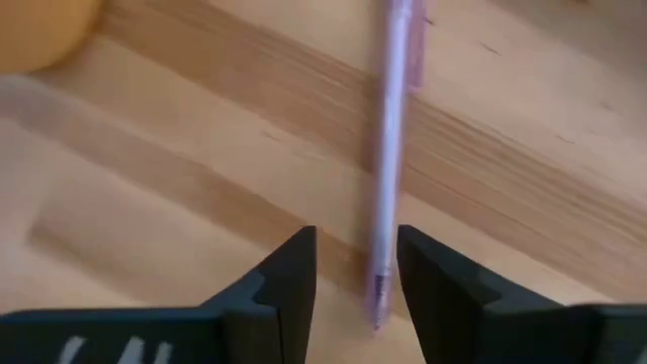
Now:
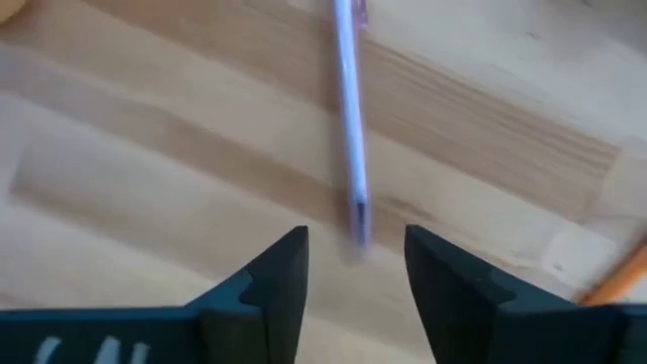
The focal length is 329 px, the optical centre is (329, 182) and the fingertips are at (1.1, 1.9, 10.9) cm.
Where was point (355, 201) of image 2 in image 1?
[374, 272]
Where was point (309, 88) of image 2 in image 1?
[345, 145]
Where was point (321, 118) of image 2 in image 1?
[354, 177]
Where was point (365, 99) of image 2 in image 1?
[404, 159]
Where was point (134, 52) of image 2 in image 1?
[163, 96]
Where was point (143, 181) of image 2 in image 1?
[153, 232]
